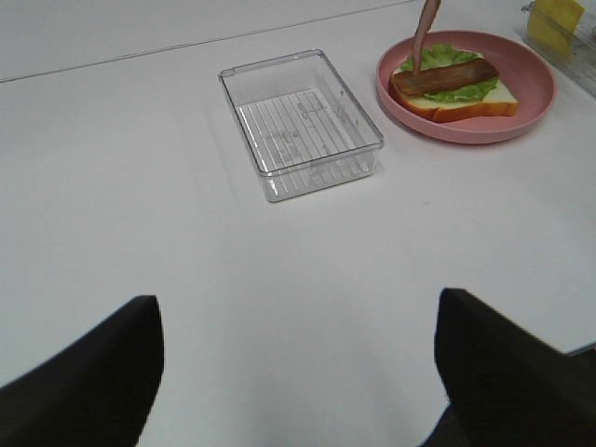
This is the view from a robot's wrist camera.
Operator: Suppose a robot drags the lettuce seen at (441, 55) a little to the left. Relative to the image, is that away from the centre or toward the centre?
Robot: toward the centre
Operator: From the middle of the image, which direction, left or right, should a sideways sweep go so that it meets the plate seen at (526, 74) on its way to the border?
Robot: right
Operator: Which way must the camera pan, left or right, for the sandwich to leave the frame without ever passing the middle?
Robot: left
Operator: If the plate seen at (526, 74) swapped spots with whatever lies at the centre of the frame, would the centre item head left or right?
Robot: right
